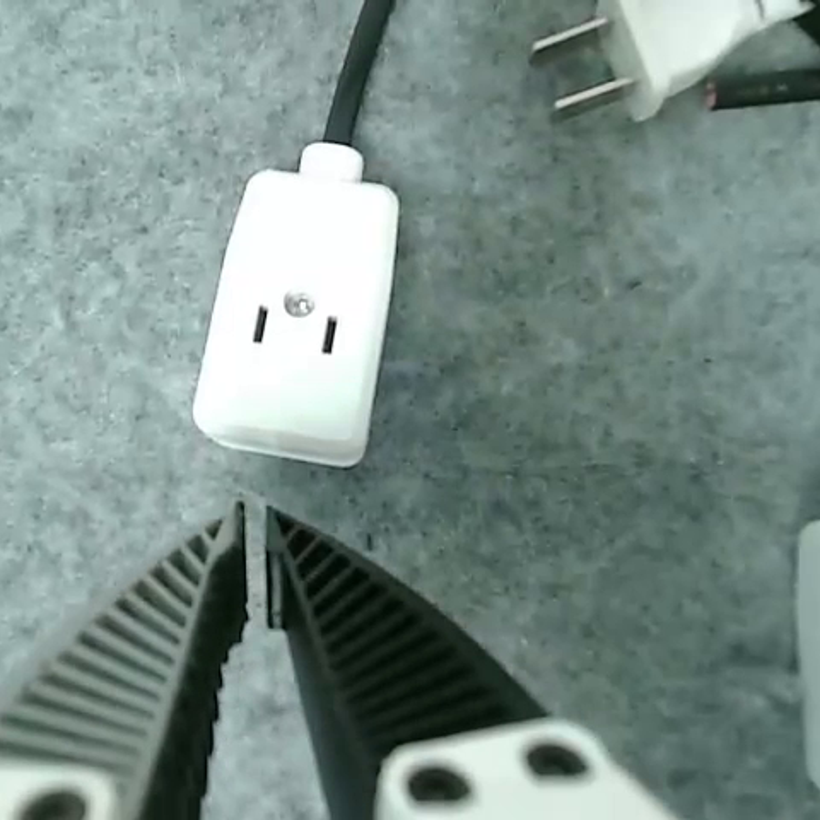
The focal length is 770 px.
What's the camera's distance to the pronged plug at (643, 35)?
0.137 m
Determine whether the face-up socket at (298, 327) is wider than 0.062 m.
nope
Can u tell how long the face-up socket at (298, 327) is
0.058 m
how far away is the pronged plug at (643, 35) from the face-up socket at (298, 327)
0.081 m
